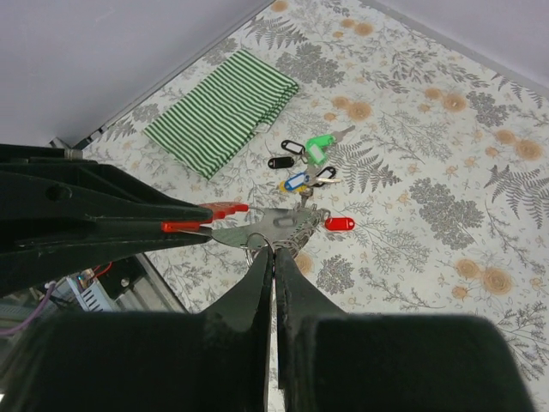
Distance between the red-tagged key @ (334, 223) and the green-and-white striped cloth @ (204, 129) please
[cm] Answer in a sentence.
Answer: The estimated distance from the green-and-white striped cloth @ (204, 129) to the red-tagged key @ (334, 223) is 31.9 cm.
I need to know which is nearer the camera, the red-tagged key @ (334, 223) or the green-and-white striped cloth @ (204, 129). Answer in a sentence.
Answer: Looking at the red-tagged key @ (334, 223) and the green-and-white striped cloth @ (204, 129), the camera sits closer to the red-tagged key.
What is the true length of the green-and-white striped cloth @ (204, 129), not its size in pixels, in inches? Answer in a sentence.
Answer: The estimated length of the green-and-white striped cloth @ (204, 129) is 10.5 in.
